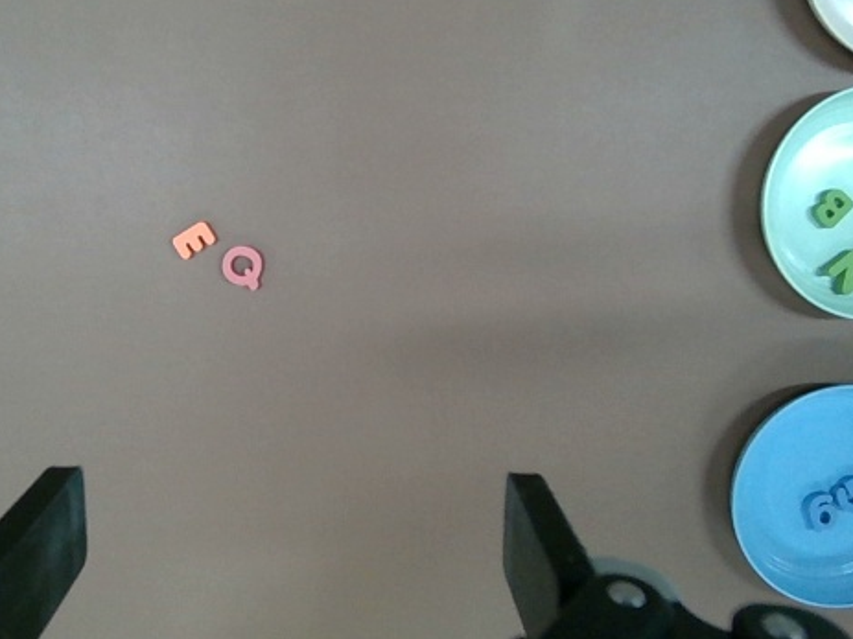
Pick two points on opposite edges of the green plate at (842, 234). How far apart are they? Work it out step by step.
Real span ~ 18.8 cm
Opposite edges: (842, 92), (842, 315)
Span in pixels = 315 - 92 = 223 px
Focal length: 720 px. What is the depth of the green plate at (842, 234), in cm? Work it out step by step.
Distance from the camera = focal length * real span / span in pixels = 720 * 18.8 / 223 = 60.7 cm
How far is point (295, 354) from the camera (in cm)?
60.8
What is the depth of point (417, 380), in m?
0.613
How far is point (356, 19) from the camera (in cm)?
58.9
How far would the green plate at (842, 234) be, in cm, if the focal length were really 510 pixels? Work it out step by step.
Distance from the camera = focal length * real span / span in pixels = 510 * 18.8 / 223 = 43.0 cm
